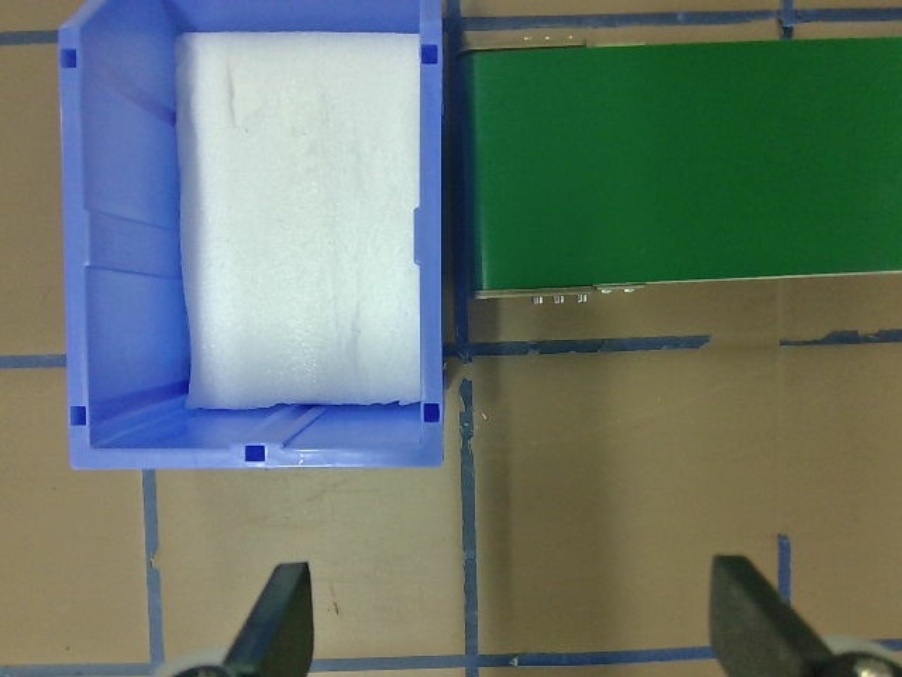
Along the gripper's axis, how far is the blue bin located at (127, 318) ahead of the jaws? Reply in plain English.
The forward offset of the blue bin located at (127, 318) from the gripper's fingertips along the gripper's pointing direction is 23.6 cm.

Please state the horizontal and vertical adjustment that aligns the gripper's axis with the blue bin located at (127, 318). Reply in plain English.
In the gripper's frame, pointing the fingers straight at the blue bin located at (127, 318) calls for a shift of 21.0 cm to the left and 4.5 cm up.

